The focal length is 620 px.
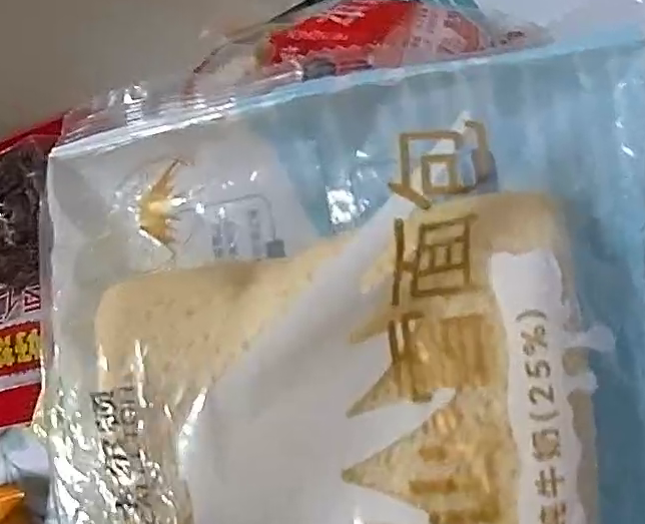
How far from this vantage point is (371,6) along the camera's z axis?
5.34 inches

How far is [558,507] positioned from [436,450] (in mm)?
22

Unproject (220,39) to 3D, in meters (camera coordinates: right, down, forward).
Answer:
(-0.032, -0.069, 0.179)

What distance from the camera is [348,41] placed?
12.8 centimetres

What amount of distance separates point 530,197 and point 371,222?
0.028 m

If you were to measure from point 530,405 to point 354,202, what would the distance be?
4.9 cm

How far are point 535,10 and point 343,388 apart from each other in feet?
0.392

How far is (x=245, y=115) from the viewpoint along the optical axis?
0.406 ft

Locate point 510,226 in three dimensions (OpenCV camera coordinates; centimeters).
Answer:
(3.1, -0.7, 10.1)

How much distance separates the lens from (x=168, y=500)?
0.351ft

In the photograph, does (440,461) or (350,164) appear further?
(350,164)

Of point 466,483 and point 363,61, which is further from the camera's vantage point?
point 363,61

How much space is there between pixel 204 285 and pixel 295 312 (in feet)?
0.068

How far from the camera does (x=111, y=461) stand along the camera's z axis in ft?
0.373

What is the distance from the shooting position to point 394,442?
0.316 feet

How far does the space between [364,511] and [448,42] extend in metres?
0.096

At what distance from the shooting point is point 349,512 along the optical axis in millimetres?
96

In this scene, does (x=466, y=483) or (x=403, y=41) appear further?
(x=403, y=41)

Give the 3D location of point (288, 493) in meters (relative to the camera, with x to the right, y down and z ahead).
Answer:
(-0.006, 0.039, 0.100)

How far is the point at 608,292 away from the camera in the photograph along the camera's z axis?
10.9 centimetres

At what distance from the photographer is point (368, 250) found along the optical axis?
10.6 cm
